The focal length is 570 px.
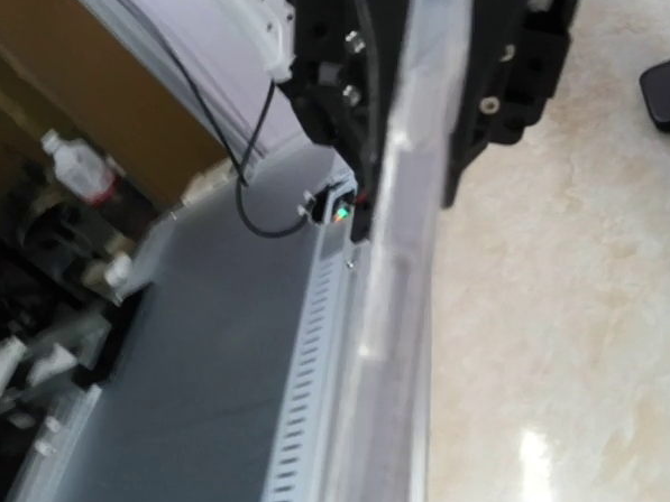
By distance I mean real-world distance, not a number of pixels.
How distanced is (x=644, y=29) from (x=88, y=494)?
0.700 meters

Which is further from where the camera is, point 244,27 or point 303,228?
point 303,228

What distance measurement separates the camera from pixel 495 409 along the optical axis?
321mm

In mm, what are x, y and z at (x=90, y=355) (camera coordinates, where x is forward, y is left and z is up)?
(737, 333, -142)

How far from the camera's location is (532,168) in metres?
0.441

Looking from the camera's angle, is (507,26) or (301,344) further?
(301,344)

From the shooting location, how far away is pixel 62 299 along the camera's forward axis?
122.67 inches

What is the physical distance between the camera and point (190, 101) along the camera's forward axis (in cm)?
76.6

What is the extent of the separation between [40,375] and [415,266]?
87.3 cm

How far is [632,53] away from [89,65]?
54.12 inches

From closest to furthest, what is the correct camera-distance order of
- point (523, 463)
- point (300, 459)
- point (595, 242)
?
point (523, 463) < point (595, 242) < point (300, 459)

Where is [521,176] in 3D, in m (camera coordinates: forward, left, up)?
(0.443, -0.149, 0.060)

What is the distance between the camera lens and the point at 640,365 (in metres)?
0.280

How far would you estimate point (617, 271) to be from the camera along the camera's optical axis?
32.8 cm

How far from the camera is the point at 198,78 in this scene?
765 millimetres

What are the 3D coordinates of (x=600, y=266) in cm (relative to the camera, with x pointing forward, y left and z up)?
(33.9, -16.6, -0.9)

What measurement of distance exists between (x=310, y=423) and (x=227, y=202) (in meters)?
0.462

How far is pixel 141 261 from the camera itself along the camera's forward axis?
866 mm

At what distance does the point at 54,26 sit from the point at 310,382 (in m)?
1.352

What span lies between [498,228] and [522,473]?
0.195m

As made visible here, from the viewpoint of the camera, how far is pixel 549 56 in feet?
0.633

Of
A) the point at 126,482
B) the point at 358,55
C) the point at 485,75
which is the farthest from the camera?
the point at 126,482

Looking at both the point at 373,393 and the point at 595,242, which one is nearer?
the point at 373,393
